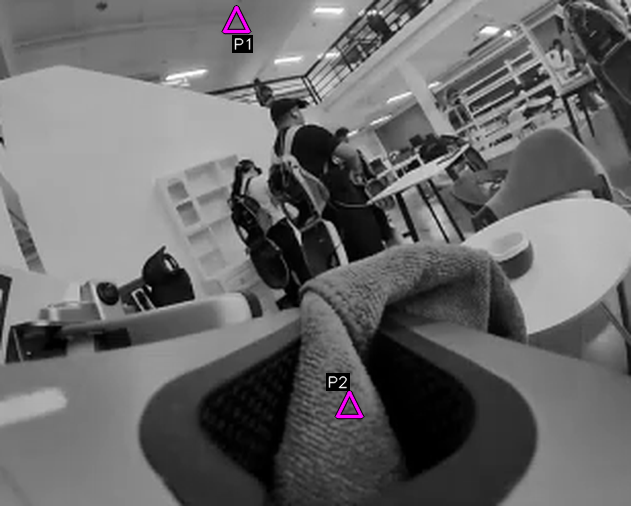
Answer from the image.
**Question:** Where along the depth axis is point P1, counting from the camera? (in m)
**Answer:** 4.89

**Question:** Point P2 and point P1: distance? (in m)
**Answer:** 6.80

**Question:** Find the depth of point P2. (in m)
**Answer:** 0.09

